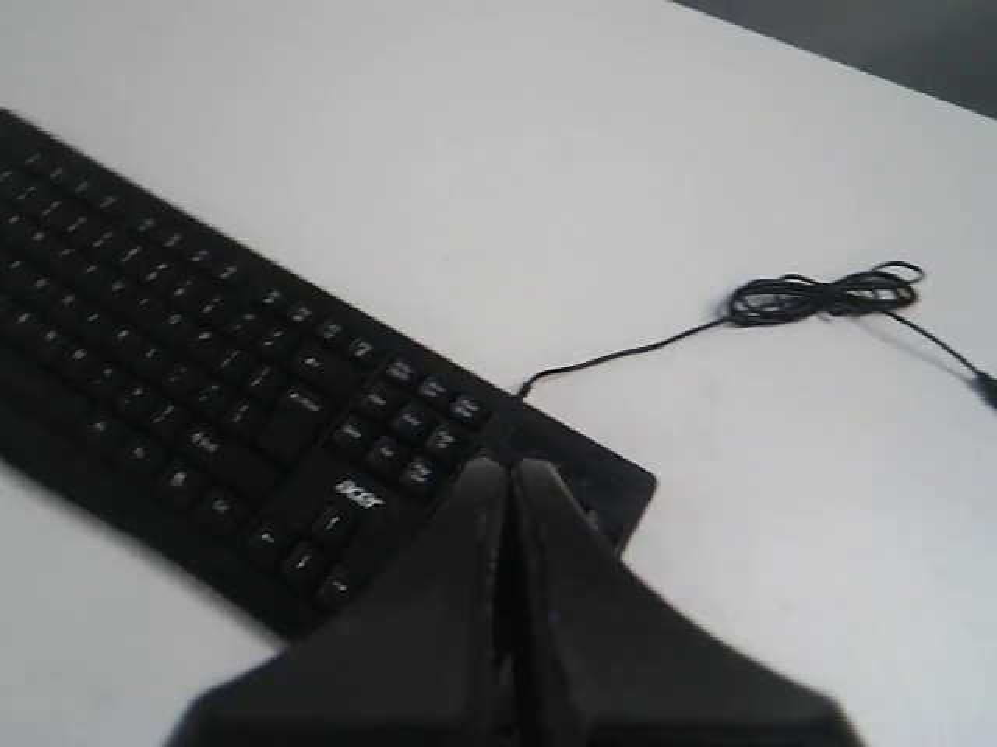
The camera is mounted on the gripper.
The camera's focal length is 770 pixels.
range to the keyboard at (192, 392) from gripper tips - 29 centimeters
